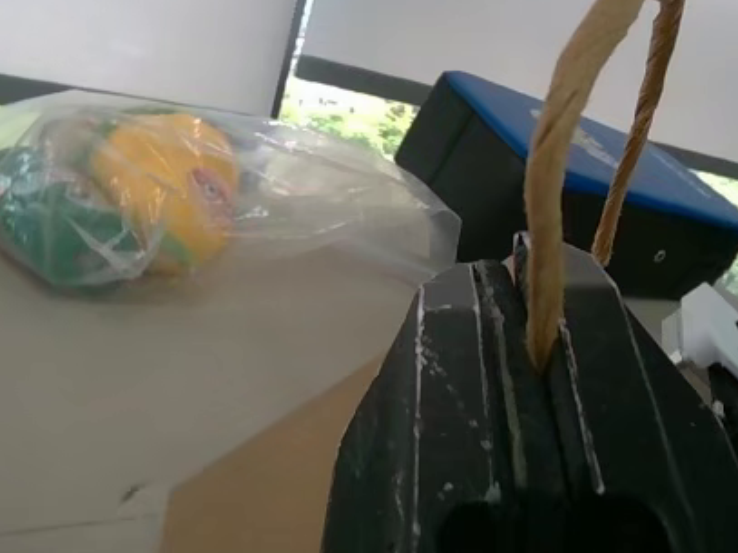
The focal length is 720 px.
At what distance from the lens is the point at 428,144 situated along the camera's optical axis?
0.687 m

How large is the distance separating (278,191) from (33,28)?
357mm

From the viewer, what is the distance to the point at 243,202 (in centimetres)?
49.6

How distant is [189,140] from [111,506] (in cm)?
26.7

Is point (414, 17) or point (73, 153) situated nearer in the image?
point (73, 153)

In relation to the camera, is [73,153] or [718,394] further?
[73,153]

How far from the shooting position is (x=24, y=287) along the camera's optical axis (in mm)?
424

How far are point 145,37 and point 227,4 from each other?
9.1 cm

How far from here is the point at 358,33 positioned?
0.814 metres

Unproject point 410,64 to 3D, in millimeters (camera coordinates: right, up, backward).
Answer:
(51, 257, -849)

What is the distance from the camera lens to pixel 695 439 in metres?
0.059

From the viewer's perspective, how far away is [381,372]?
7.1 centimetres

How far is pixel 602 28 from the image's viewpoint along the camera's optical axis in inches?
2.47

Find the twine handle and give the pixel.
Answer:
(637, 136)

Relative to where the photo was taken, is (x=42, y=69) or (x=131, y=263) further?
(x=42, y=69)

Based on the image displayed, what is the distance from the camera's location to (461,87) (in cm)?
64.8

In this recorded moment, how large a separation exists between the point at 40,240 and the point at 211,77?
414 mm

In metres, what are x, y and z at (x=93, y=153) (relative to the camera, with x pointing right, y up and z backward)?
(-0.170, 0.077, -0.455)
